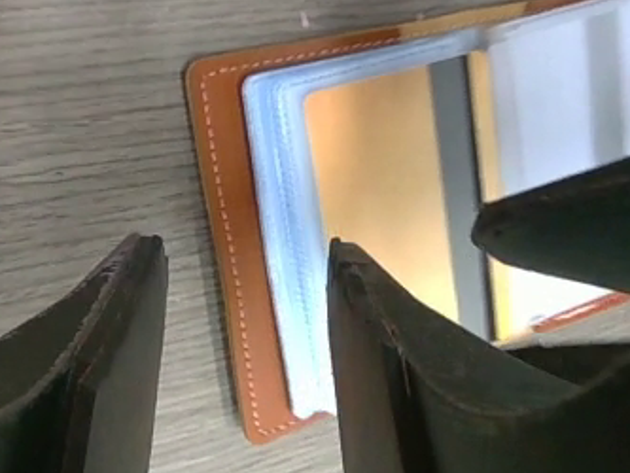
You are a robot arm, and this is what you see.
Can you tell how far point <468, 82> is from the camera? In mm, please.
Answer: Looks like 198 millimeters.
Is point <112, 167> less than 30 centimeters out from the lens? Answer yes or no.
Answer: yes
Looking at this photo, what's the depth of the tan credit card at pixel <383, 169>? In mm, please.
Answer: 193 millimeters.
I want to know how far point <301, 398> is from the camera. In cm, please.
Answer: I'd estimate 20 centimeters.
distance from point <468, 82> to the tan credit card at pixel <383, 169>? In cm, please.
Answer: ~3 centimeters
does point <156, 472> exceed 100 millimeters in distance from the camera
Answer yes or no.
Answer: yes
